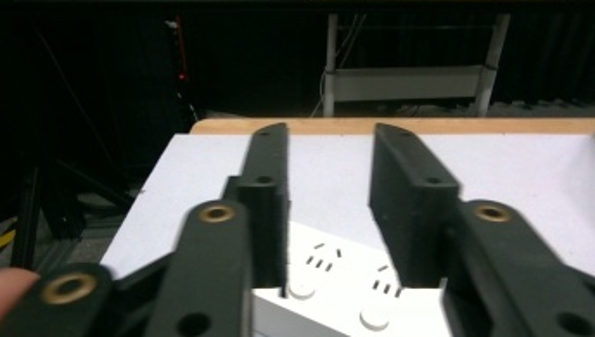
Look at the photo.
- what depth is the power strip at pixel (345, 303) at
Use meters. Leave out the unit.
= 0.21
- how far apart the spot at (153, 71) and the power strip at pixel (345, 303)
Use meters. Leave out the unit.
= 1.33
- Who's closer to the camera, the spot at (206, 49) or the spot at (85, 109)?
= spot at (85, 109)
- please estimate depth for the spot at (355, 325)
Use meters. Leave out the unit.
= 0.19
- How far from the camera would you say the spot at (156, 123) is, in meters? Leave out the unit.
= 1.43
